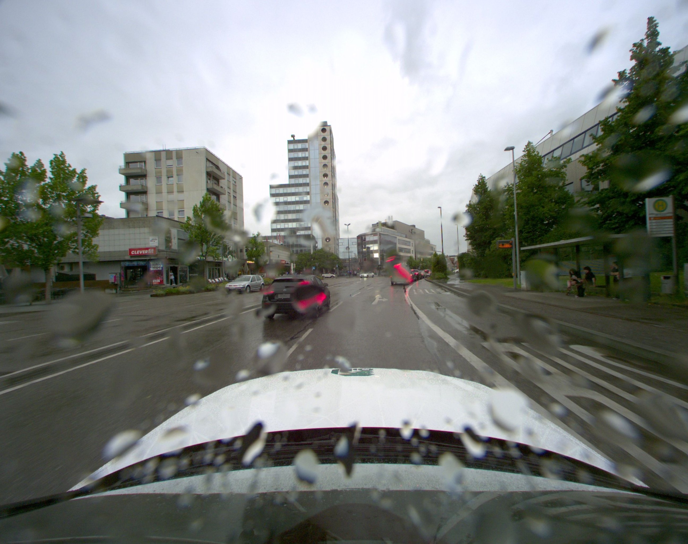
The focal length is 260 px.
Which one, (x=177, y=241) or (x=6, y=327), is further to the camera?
(x=177, y=241)

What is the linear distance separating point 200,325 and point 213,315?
1.79m

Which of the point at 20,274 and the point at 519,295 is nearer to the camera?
the point at 519,295

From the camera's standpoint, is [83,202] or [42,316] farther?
[83,202]

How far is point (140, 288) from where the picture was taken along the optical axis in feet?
85.7

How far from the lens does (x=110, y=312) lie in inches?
436

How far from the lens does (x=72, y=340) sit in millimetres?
6078

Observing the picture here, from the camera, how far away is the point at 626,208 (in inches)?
553

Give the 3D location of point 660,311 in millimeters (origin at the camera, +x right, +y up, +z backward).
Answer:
(8771, -1153, -7243)

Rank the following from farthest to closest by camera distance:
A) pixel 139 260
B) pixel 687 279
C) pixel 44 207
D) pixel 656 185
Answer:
pixel 139 260 > pixel 44 207 > pixel 656 185 > pixel 687 279

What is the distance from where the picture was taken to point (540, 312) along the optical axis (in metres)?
7.52

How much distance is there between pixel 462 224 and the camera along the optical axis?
32232 millimetres

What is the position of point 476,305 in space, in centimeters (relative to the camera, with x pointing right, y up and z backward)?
(510, -139, -1025)

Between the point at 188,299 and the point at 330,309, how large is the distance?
11079mm

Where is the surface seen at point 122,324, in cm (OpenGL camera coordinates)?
(-695, -165, -791)

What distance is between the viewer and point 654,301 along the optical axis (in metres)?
8.69

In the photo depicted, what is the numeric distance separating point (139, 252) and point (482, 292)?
3349 cm

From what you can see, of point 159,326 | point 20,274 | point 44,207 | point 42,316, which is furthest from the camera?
point 20,274

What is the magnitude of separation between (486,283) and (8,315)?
27929 mm

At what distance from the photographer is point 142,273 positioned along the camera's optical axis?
1161 inches

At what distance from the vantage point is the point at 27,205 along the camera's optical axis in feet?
46.2

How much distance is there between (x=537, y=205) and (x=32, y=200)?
36.2m

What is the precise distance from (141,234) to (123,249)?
2780 millimetres
